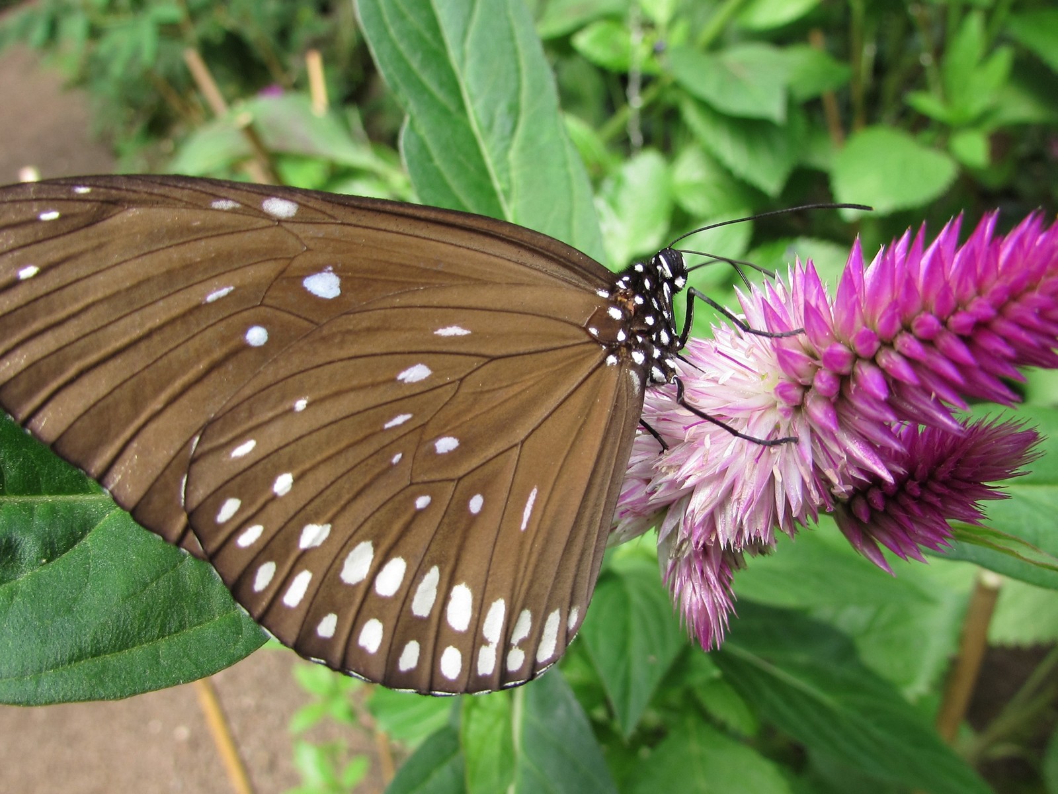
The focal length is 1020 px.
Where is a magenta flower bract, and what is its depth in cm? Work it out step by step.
Pixel: (934, 487)
Opposite edges: (849, 540), (1031, 430)
Size in pixels = √((1031 − 849)² + (540 − 430)²) = 213 px
Physical size ≈ 1.7 cm
Distance = focal length × physical size / size in pixels = 1020 × 1.7 / 213 = 8.1 cm
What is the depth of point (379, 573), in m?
0.089
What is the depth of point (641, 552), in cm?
12.1
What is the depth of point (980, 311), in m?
0.071
